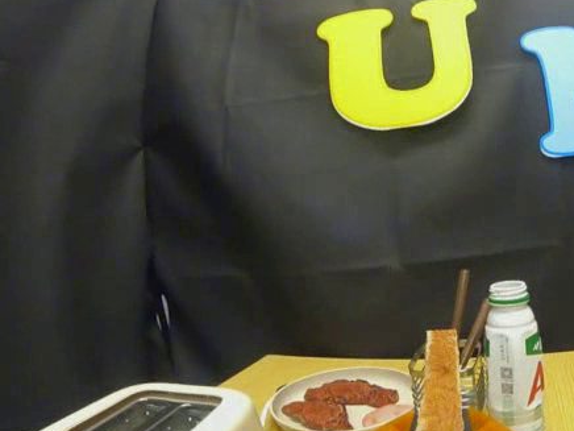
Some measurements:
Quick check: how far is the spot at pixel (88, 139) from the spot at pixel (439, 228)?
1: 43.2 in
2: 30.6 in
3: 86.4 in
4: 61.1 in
2
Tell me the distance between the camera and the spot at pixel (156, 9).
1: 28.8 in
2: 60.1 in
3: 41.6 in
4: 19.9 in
3
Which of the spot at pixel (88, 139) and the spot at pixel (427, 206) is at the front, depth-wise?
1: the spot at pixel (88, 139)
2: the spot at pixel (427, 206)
2
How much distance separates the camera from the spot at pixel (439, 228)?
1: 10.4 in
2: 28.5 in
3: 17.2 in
2
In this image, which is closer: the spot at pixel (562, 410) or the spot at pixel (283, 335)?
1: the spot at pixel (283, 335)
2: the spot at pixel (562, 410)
2
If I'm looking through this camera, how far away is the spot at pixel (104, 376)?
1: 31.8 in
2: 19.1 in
1
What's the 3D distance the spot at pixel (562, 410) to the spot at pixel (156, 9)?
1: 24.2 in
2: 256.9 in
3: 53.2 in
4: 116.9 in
3
